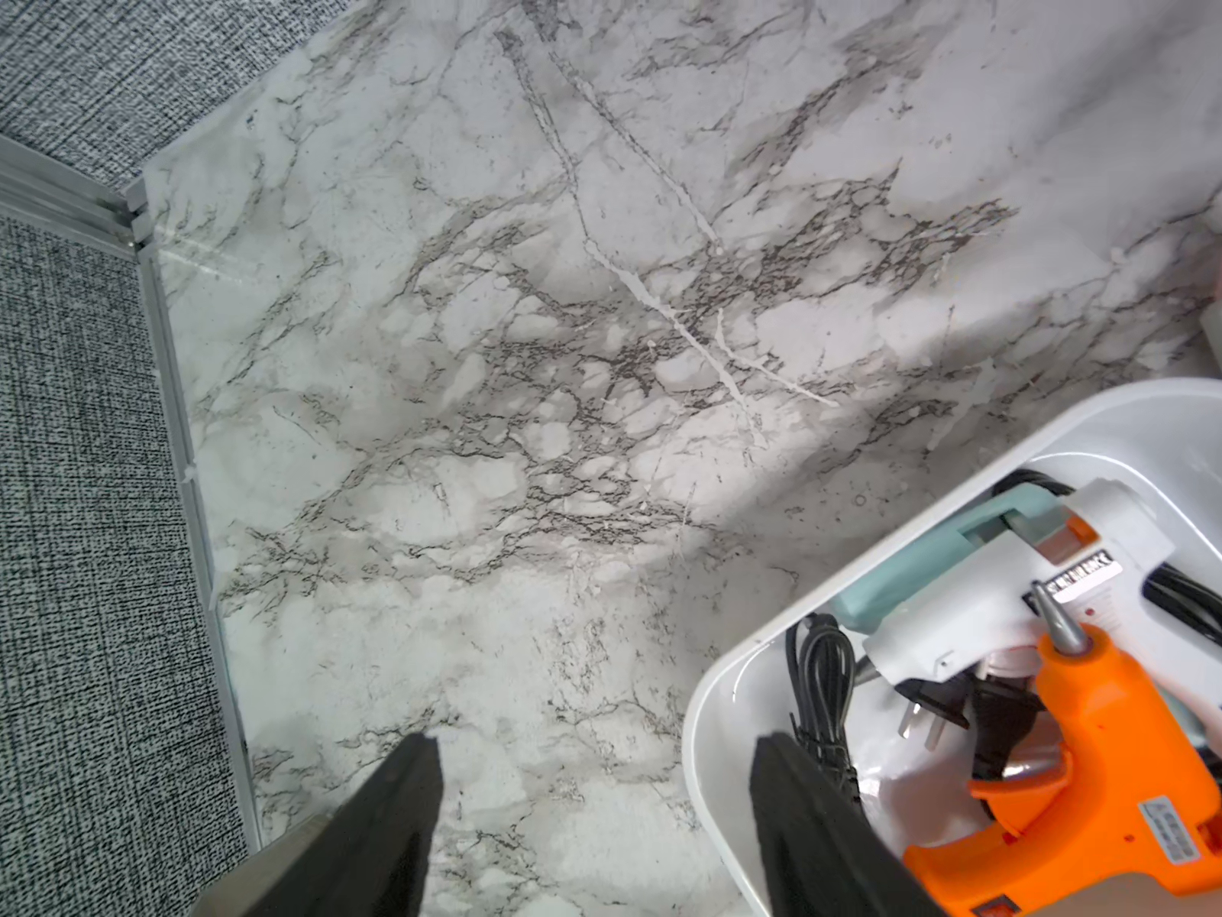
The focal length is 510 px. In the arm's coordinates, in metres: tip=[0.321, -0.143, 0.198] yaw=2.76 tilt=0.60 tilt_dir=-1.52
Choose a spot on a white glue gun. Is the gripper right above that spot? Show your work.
White glue gun: at (1091, 552)
Going straight down, the gripper lands at: (685, 591)
Offset right in the image: about 0.144 m
Offset up in the image: about 0.028 m
Image right, in the arm's axes = (cos(yaw), sin(yaw)) = (cos(2.76), sin(2.76)) = (-0.928, 0.372)
Image up, in the arm's axes = (-sin(yaw), cos(yaw)) = (-0.372, -0.928)
Move = offset right * image right + offset up * image up = 0.144 * (-0.928, 0.372) + 0.028 * (-0.372, -0.928) = (-0.144, 0.028) m
Goal = tip + move = (0.321, -0.143) + (-0.144, 0.028) = (0.177, -0.115) m
Length of the move = sqrt((-0.144)^2 + 0.028^2) = 0.147 m
Lined up (within 0.02 m)? 0.147 >= 0.02, so no
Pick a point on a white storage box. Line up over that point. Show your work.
White storage box: at (1168, 428)
Going straight down, the gripper lands at: (685, 591)
Offset right in the image: about 0.180 m
Offset up in the image: about 0.069 m
Image right, in the arm's axes = (cos(yaw), sin(yaw)) = (cos(2.76), sin(2.76)) = (-0.928, 0.372)
Image up, in the arm's axes = (-sin(yaw), cos(yaw)) = (-0.372, -0.928)
Move = offset right * image right + offset up * image up = 0.180 * (-0.928, 0.372) + 0.069 * (-0.372, -0.928) = (-0.193, 0.003) m
Goal = tip + move = (0.321, -0.143) + (-0.193, 0.003) = (0.128, -0.140) m
Length of the move = sqrt((-0.193)^2 + 0.003^2) = 0.193 m
Lined up before the move (within 0.02 m)? 0.193 >= 0.02, so no
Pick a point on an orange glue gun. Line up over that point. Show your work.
Orange glue gun: at (1122, 810)
Going straight down, the gripper lands at: (685, 591)
Offset right in the image: about 0.152 m
Offset up in the image: about -0.054 m
Image right, in the arm's axes = (cos(yaw), sin(yaw)) = (cos(2.76), sin(2.76)) = (-0.928, 0.372)
Image up, in the arm's axes = (-sin(yaw), cos(yaw)) = (-0.372, -0.928)
Move = offset right * image right + offset up * image up = 0.152 * (-0.928, 0.372) + (-0.054) * (-0.372, -0.928) = (-0.121, 0.107) m
Goal = tip + move = (0.321, -0.143) + (-0.121, 0.107) = (0.200, -0.036) m
Length of the move = sqrt((-0.121)^2 + 0.107^2) = 0.162 m
Lined up before the move (within 0.02 m)? 0.162 >= 0.02, so no
